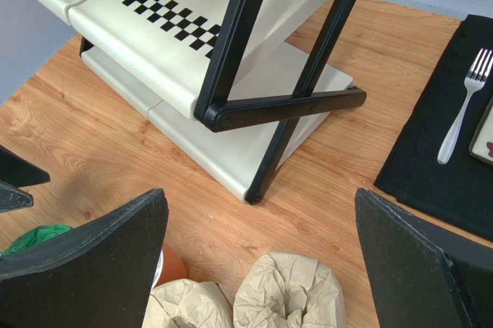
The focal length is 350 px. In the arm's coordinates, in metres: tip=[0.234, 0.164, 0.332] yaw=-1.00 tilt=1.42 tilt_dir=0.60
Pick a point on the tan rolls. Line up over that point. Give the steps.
Tan rolls: pixel (290, 311)
Where the gripper would land: (298, 284)
Offset right in the picture ~ -0.011 m
Offset up in the picture ~ -0.020 m
Picture right, in the arm's axes = (cos(yaw), sin(yaw)) = (cos(-1.00), sin(-1.00)) = (0.540, -0.841)
Picture up, in the arm's axes = (-sin(yaw), cos(yaw)) = (0.841, 0.540)
Move = offset right * picture right + offset up * picture up = -0.011 * (0.540, -0.841) + (-0.020) * (0.841, 0.540) = (-0.023, -0.002) m
New position = tip + move = (0.234, 0.164) + (-0.023, -0.002) = (0.211, 0.162) m
Distance to move = sqrt((-0.023)**2 + (-0.002)**2) = 0.023 m
Lined up before moving (within 0.02 m)? 0.023 >= 0.02, so no
